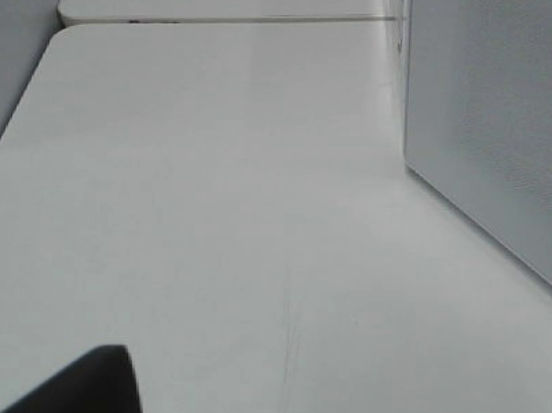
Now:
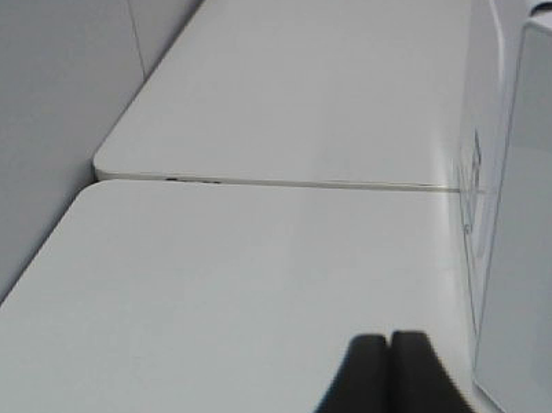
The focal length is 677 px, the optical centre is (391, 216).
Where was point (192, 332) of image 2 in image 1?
[171, 146]
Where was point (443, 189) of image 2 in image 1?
[381, 18]
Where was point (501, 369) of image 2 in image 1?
[424, 151]
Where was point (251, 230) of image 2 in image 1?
[211, 62]
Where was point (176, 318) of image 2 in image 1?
[157, 136]
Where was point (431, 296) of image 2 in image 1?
[371, 107]
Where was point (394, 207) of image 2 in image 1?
[337, 36]
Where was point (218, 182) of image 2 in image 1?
[176, 22]
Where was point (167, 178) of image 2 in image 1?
[129, 20]
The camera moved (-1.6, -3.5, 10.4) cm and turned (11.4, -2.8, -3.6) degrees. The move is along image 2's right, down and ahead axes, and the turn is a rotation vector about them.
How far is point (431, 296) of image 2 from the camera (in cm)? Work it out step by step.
In image 1: (371, 107)
Lens distortion: small
Without the rotation = (371, 107) rotated by (-11.4, 2.8, 3.6) degrees = (407, 243)
Shift in y = 243 - 296 = -53 px
Pixels from centre = 243 - 216 = 27 px
Depth = (focal length · move down - pixels from centre · move ahead) / shift = (677 · (-3.5) - 27 · 10.4) / (-53) = (-2369.5 - 280.8) / (-53) = -2650.3 / (-53) = 50.0 cm
